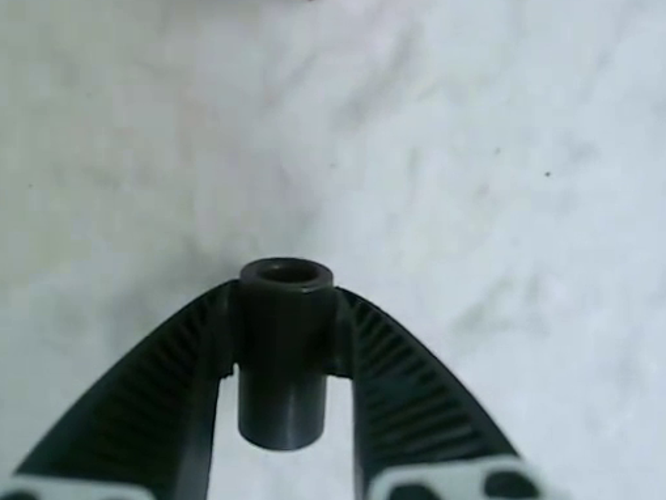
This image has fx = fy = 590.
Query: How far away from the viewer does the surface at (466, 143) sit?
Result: 14.4 cm
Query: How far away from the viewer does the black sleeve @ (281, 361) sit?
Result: 11.8 cm
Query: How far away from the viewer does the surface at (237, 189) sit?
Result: 13.8 cm
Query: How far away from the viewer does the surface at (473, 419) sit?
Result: 9.3 cm
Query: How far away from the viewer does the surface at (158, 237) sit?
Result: 13.6 cm
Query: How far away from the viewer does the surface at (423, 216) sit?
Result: 14.5 cm
